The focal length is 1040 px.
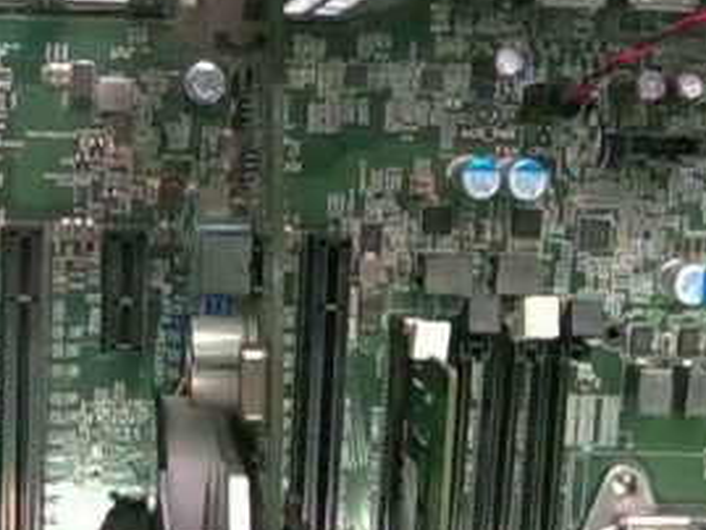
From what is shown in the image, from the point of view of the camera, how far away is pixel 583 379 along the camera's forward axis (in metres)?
0.232

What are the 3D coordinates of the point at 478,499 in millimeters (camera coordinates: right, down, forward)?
(26, 50, 230)

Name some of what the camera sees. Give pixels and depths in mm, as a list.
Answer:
- motherboard [77, 145]: 205 mm

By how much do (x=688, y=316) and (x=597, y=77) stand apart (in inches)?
2.47

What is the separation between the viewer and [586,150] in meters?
0.225

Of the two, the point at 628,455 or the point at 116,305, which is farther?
the point at 628,455

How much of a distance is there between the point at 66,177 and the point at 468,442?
0.101 m

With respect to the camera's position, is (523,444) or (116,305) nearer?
(116,305)

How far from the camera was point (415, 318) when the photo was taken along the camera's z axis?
0.223 m

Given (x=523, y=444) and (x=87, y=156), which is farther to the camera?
(x=523, y=444)

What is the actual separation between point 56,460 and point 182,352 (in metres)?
0.035

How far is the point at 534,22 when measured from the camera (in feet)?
0.719

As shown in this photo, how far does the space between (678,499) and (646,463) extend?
0.036 feet

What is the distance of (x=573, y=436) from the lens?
0.233 metres

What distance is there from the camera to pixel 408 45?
0.709 feet

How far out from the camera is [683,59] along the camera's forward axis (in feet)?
0.744

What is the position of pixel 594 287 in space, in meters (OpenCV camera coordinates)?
(0.049, 0.004, 0.230)

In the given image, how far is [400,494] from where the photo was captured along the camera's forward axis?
0.227m
